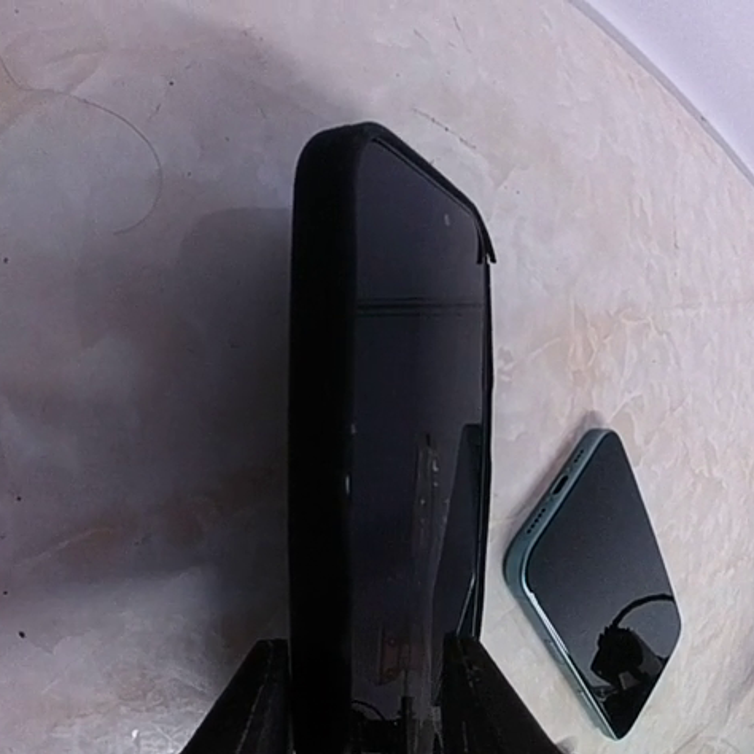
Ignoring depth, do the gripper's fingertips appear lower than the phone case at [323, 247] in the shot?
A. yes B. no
A
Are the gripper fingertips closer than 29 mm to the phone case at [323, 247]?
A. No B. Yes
A
